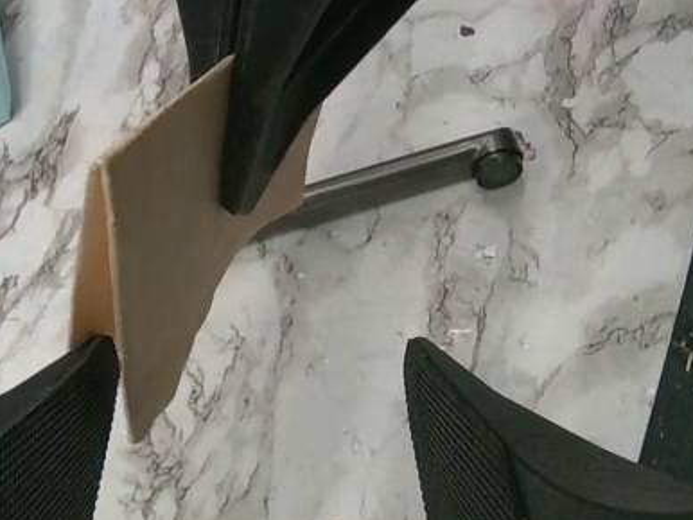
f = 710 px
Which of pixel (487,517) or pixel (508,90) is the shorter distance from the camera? Pixel (487,517) sits closer.
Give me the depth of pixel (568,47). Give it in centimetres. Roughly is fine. Estimated at 39 centimeters.
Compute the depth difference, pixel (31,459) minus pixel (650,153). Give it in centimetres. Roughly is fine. That's about -26 centimeters.
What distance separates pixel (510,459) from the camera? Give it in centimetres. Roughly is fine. The depth is 9 centimeters.
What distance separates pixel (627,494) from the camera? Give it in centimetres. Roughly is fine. The depth is 7 centimeters.
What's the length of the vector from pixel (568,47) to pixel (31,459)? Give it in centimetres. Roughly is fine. I'd say 37 centimeters.
